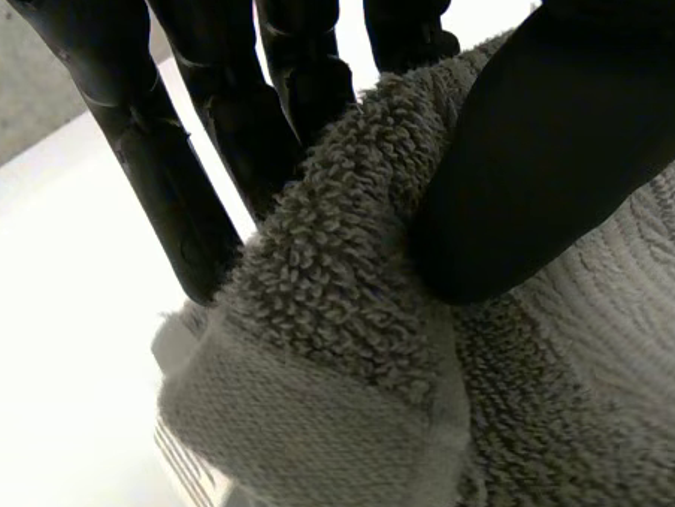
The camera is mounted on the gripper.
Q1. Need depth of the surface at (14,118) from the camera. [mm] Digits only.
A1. 593

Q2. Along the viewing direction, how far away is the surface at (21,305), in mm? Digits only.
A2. 368

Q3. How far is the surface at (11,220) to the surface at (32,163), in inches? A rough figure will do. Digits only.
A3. 4

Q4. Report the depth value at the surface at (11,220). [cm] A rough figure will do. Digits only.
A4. 48

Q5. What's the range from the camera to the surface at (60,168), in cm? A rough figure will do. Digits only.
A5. 52

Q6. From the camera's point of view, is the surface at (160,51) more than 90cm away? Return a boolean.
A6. false

